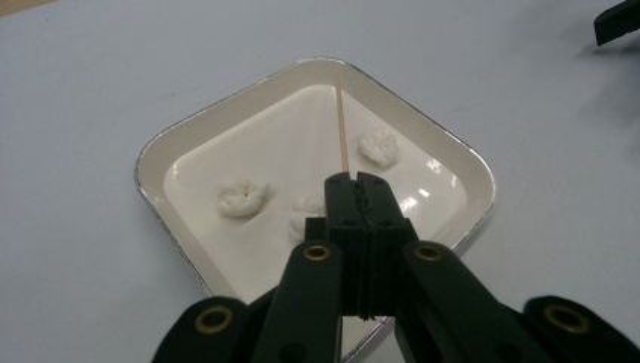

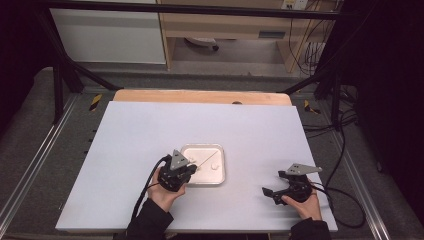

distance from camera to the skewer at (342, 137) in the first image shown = 206 millimeters.
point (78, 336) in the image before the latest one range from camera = 141 millimeters.
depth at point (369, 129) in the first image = 210 millimeters.
